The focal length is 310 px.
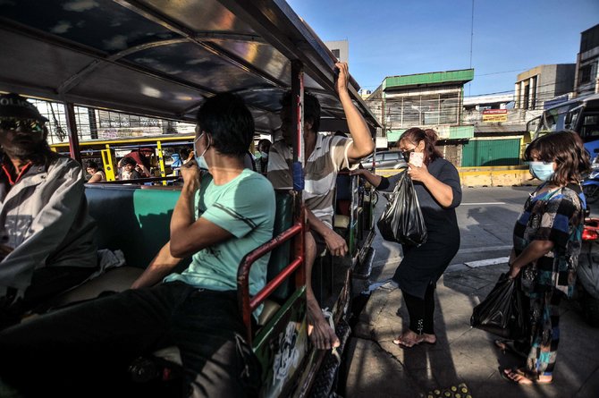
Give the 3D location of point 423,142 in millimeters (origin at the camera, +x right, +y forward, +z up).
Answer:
(958, 2426, 436)

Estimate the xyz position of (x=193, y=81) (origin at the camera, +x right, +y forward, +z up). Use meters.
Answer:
(-0.91, 2.69, 1.00)

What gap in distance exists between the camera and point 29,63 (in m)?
2.15

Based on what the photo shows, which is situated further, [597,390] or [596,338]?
[596,338]

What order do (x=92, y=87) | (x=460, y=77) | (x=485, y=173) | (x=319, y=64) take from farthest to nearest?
(x=460, y=77) > (x=485, y=173) > (x=92, y=87) > (x=319, y=64)

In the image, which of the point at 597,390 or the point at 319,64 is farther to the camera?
the point at 597,390

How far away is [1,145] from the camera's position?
1.90m

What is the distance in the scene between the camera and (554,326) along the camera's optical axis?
2.09 meters

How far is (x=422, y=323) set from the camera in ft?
8.73

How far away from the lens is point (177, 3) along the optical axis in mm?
1461

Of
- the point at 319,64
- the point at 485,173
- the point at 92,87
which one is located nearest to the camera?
the point at 319,64

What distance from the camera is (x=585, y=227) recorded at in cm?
288

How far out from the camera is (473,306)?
338cm

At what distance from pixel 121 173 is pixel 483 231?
26.1ft

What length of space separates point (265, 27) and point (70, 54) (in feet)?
5.61

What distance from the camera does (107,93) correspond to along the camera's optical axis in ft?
9.22

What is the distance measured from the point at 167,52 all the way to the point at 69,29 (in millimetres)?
533

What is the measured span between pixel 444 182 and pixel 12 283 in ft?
9.15

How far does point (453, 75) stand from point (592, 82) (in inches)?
474

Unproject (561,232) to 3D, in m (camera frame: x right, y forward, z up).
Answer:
(1.58, 1.89, -0.20)

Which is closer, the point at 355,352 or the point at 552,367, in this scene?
the point at 552,367

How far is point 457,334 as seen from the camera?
292cm

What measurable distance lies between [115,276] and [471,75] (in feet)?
86.1
